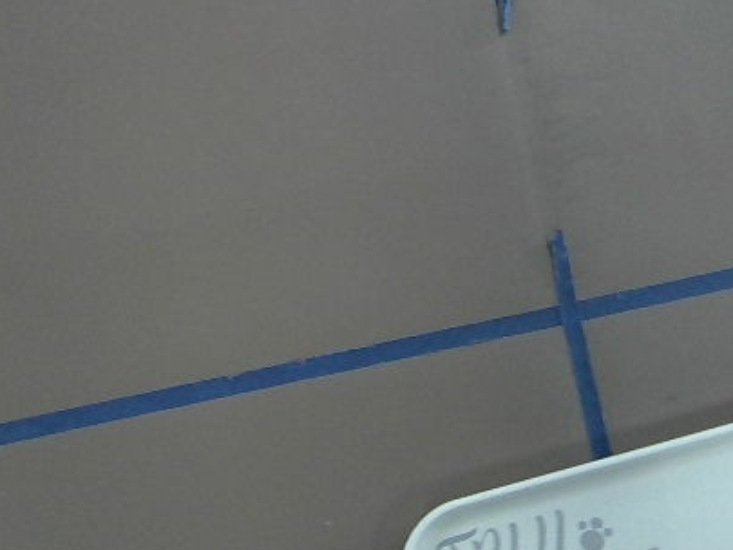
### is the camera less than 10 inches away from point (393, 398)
no

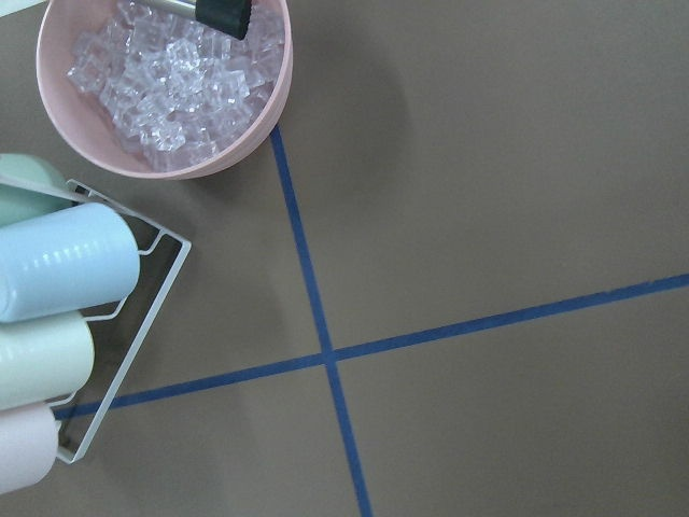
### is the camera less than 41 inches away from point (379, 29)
yes

